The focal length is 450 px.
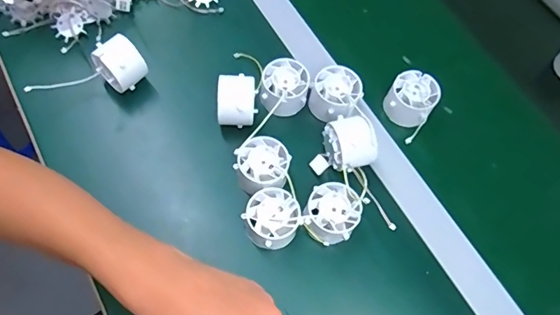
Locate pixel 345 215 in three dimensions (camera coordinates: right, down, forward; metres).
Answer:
(0.060, 0.054, 0.425)

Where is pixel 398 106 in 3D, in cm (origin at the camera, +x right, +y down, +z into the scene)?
(12.6, -5.4, 49.7)

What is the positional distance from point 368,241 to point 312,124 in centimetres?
14.0

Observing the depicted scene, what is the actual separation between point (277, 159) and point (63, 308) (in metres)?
0.315

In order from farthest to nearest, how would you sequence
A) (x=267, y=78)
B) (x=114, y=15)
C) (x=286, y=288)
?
(x=114, y=15)
(x=267, y=78)
(x=286, y=288)

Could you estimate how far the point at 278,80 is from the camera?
48.1 centimetres

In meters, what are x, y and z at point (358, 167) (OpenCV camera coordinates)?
(0.078, 0.011, 0.459)

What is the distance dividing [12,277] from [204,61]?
0.325m

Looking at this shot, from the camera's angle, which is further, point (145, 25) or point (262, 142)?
point (145, 25)

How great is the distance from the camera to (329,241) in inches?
16.94

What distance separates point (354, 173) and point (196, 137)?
0.563 ft

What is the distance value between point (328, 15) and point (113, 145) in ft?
1.505

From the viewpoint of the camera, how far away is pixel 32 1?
525 millimetres

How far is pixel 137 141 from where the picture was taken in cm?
48.3

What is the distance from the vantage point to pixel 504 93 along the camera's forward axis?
2.014 ft

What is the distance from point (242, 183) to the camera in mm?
450

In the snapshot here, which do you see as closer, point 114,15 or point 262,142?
point 262,142

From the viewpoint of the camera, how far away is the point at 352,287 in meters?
0.431

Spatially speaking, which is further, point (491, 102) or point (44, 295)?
point (491, 102)

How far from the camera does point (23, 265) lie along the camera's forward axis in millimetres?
486

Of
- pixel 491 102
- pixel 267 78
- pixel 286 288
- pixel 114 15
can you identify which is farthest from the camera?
pixel 491 102

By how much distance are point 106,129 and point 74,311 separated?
22.3cm

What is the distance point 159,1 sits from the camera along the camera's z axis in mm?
551
